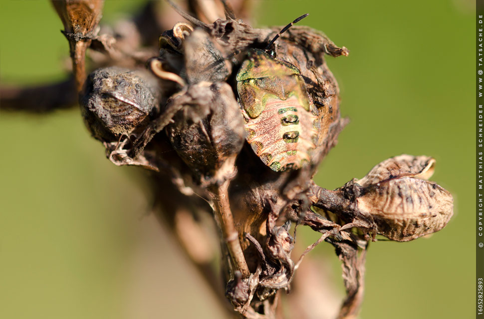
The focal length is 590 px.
The photo places the papery seed capsule at column 119, row 102 at a depth of 0.044 m.
The camera's distance to the dried seed pod at column 391, row 199 comes out to 0.046 m.
The dried seed pod at column 391, row 199 measures 0.006 m across.
Seen from the camera, the dried plant stem at column 228, row 227 lies at a depth of 0.045 m.
The true length of the dried seed pod at column 391, row 199, not its pixel size, is 0.011 m.
